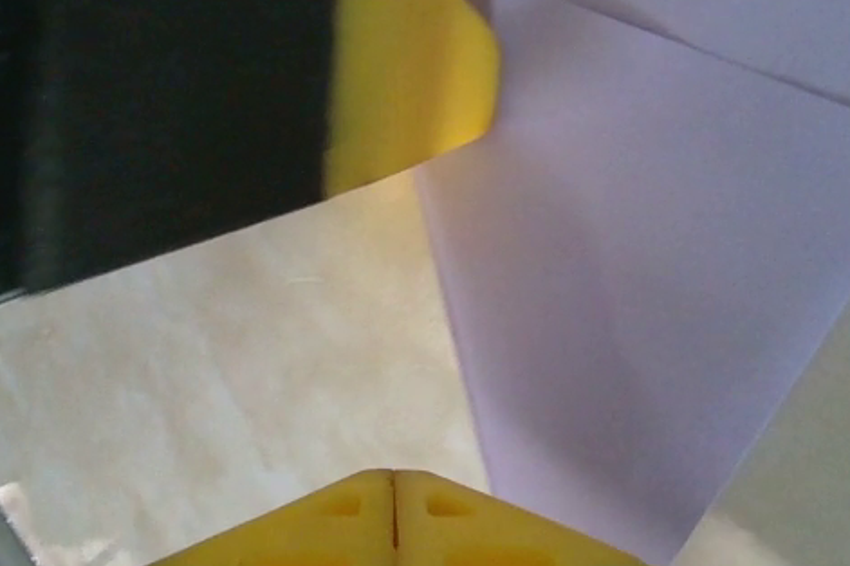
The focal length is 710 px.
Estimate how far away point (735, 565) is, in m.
0.099
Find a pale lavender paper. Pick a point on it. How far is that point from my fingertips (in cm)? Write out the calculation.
Where the fingertips would meet: pixel (391, 508), depth ≈ 9.3 cm
Pale lavender paper: pixel (665, 222), depth ≈ 9.9 cm
Ahead = object depth - fingertip depth = 9.9 - 9.3 = 0.6 cm
Right of the fingertips ≈ 3.8 cm
Down from the fingertips ≈ -3.8 cm
Straight-line distance = √(ahead² + right² + down²) = √(0.6² + 3.8² + (-3.8)²) = 5.4 cm
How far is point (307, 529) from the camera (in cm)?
7.4
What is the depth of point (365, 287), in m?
0.136
